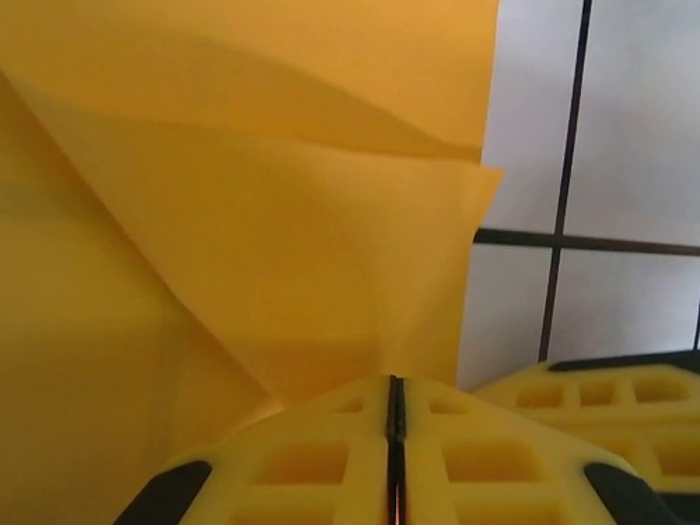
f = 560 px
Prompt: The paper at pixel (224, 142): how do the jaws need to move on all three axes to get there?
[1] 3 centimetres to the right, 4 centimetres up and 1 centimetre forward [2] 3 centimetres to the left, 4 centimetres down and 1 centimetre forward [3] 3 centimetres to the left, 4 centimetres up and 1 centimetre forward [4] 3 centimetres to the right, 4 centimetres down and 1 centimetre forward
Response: [3]

